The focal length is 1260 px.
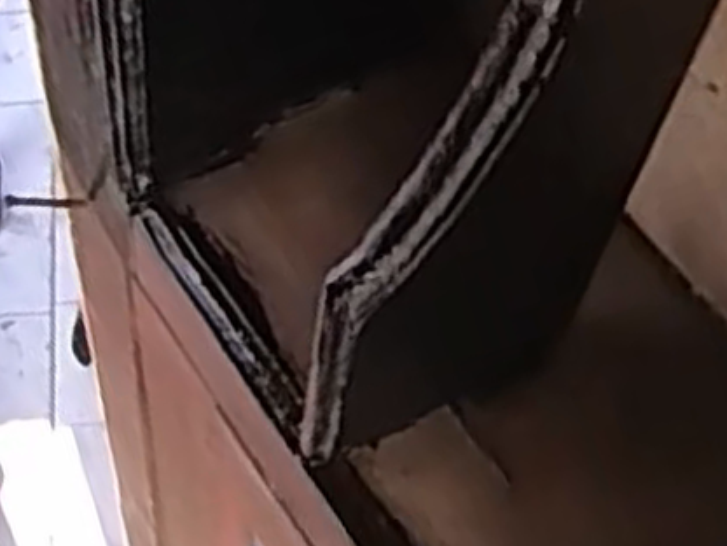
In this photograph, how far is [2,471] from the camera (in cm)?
264.1

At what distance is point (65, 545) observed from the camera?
2.56m

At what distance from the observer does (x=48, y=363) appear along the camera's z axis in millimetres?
2836

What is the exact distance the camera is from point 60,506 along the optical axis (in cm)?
260.4

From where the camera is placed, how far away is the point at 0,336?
2.84 meters

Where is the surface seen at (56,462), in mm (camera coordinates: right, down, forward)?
(-667, 410, 2654)

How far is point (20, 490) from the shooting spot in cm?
262.2

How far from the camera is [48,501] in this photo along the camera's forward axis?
8.568 feet

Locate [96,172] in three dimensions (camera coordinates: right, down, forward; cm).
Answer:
(-9.4, -3.5, 44.0)

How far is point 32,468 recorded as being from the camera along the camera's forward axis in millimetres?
2657

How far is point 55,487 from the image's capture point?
8.606 ft

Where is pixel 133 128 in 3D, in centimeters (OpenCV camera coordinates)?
(-6.9, -4.3, 37.8)
